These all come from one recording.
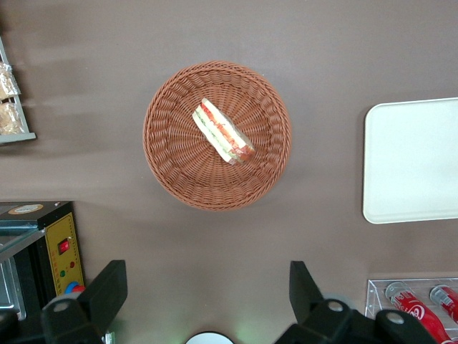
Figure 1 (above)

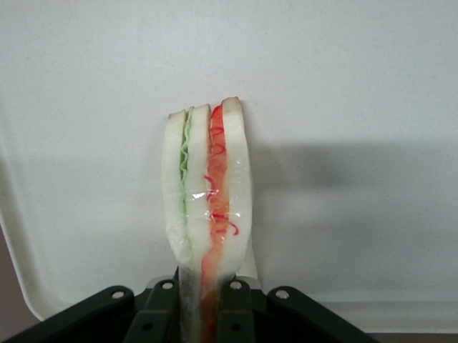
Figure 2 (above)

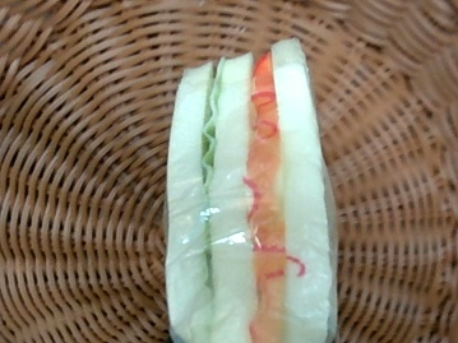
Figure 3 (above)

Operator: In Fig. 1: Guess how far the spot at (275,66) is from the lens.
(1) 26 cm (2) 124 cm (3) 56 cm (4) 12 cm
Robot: 3
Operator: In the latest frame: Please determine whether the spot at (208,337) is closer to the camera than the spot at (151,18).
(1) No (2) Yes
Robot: 2
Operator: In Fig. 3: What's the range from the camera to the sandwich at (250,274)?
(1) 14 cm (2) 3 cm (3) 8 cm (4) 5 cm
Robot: 1
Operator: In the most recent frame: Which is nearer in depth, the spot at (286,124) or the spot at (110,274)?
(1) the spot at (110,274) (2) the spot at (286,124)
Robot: 2
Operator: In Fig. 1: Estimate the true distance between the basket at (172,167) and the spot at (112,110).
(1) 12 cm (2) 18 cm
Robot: 2
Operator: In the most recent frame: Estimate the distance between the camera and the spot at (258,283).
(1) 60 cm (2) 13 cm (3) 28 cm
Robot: 2
